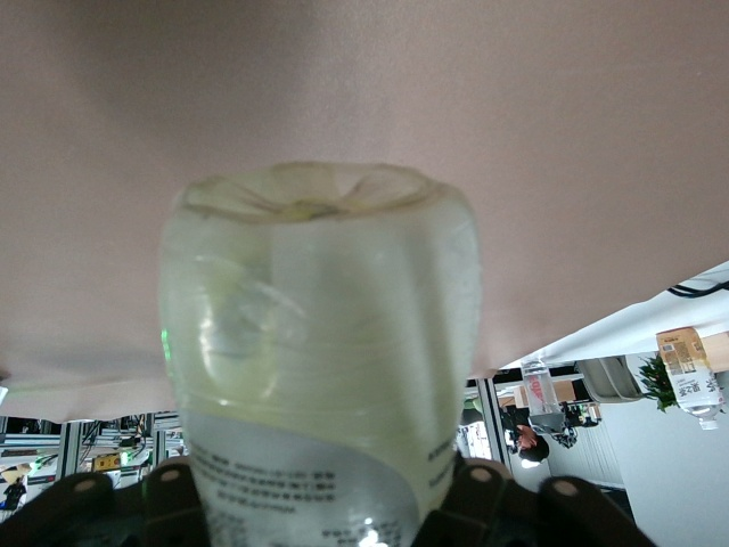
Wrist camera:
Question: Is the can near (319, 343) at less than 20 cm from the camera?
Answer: yep

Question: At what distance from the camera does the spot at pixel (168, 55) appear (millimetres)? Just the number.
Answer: 163

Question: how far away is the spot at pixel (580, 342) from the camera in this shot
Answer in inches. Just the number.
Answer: 40.3

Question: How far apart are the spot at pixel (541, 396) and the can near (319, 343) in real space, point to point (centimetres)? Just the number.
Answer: 129.2

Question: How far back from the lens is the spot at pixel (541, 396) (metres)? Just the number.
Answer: 1.251

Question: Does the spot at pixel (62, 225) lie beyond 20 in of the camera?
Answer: nope

